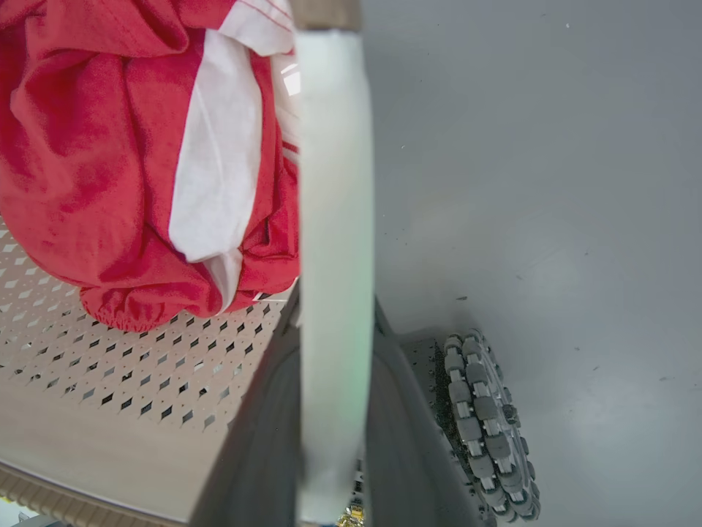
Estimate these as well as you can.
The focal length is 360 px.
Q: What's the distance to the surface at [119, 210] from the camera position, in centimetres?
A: Looks like 17.6 centimetres.
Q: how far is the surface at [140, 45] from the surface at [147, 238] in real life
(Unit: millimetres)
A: approx 96 millimetres
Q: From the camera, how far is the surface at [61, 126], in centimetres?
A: Looks like 16.5 centimetres.
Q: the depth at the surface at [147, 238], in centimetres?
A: Roughly 19.3 centimetres from the viewpoint.
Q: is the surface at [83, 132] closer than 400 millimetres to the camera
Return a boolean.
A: true
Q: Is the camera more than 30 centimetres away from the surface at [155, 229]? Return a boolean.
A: false
